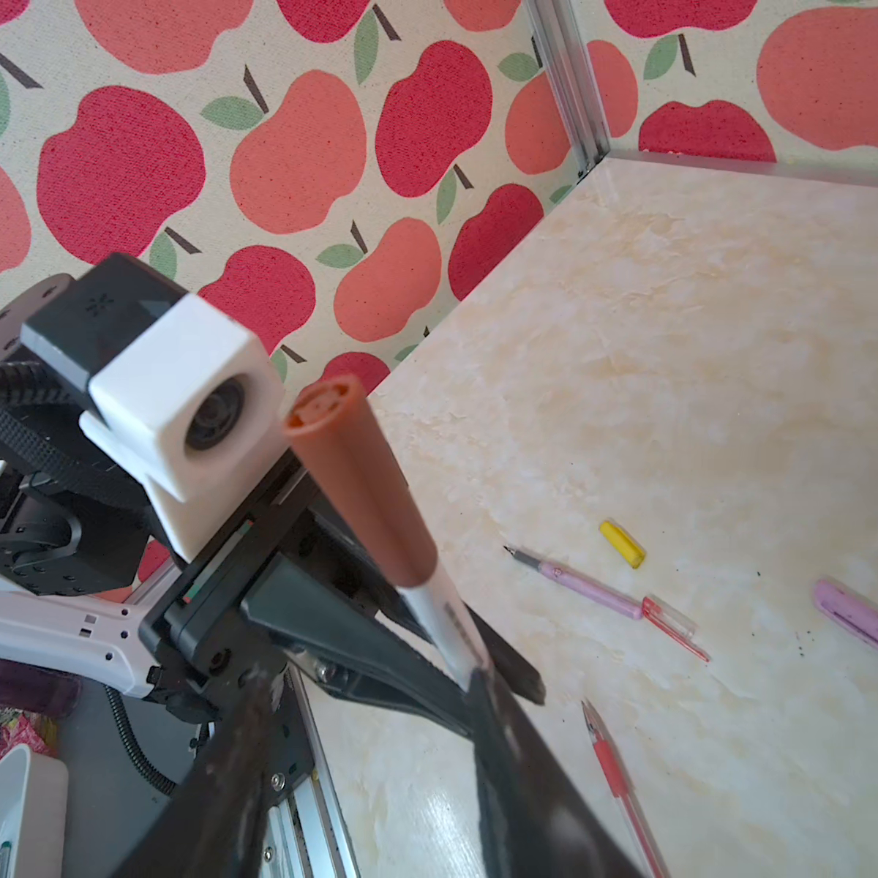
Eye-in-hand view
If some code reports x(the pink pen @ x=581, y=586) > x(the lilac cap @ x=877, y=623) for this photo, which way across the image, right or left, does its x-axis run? left
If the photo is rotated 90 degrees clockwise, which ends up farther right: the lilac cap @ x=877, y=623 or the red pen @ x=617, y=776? the lilac cap
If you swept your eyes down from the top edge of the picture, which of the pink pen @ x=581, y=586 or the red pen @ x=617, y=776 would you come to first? the pink pen
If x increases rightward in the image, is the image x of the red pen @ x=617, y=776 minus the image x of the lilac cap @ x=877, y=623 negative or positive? negative
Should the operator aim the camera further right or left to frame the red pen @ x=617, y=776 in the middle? right
